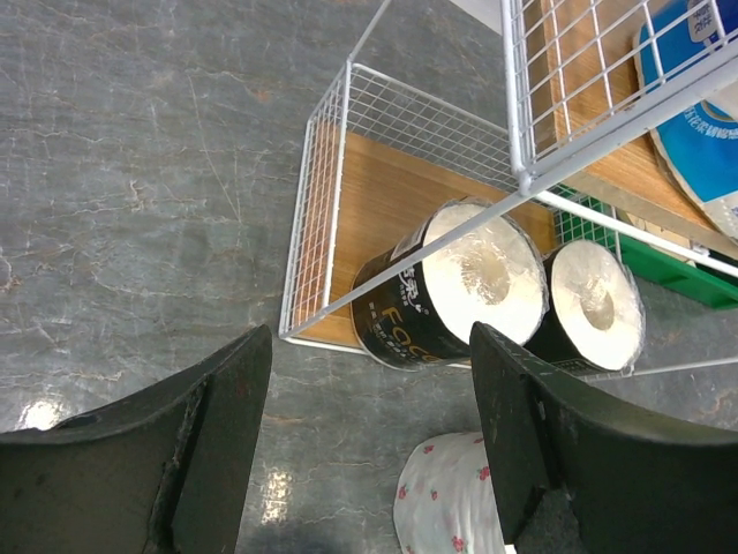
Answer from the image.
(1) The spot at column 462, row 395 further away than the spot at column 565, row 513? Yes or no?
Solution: yes
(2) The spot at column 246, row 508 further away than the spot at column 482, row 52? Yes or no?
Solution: no
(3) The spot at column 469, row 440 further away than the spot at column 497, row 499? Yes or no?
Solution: yes
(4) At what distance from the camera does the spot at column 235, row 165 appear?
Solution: 35.3 cm
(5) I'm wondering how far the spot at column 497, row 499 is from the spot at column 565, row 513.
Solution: 4.4 cm
